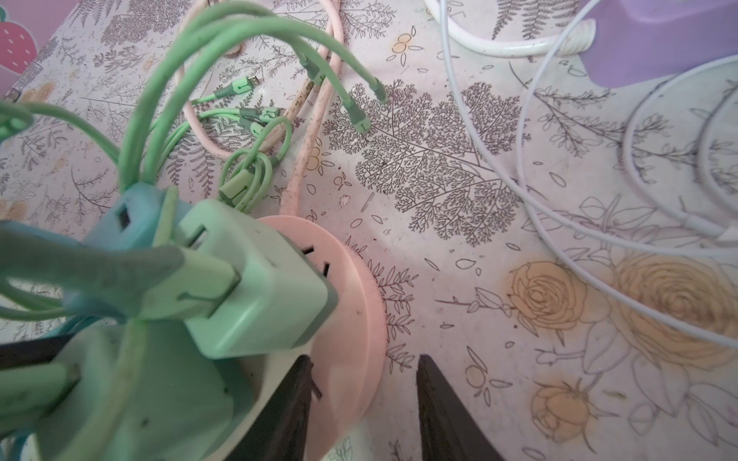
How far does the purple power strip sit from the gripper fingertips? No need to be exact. roughly 17cm
